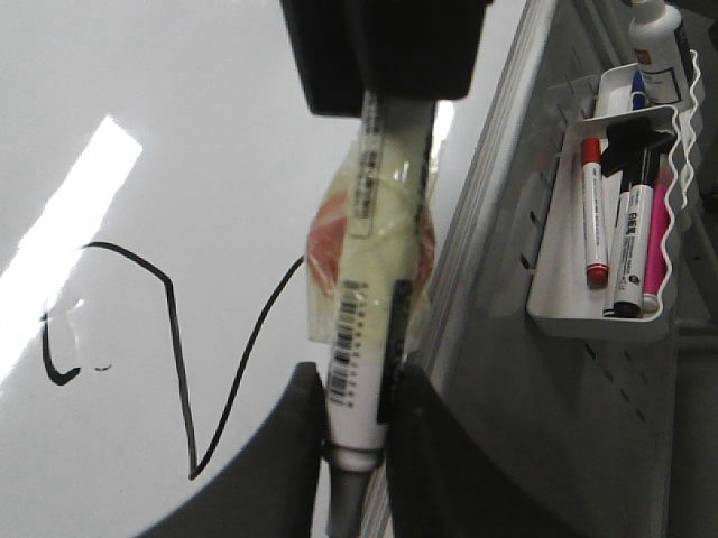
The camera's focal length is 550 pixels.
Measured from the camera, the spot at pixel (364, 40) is 92mm away.
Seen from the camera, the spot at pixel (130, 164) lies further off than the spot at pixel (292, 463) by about 180mm.
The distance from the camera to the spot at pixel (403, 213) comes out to 94mm.
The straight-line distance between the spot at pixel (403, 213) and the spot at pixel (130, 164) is 200mm.
